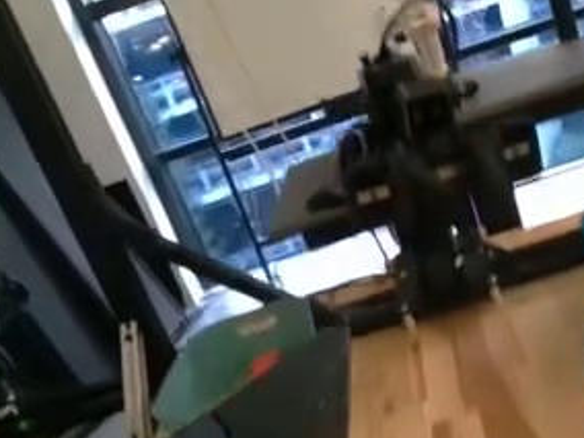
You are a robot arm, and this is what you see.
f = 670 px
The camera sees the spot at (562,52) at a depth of 4.7 feet.
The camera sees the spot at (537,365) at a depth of 2.0 feet.
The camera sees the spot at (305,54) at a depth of 10.8 feet.
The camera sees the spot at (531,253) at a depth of 2.6 feet.
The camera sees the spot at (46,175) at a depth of 2.6 feet.
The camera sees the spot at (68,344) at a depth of 10.0 feet.
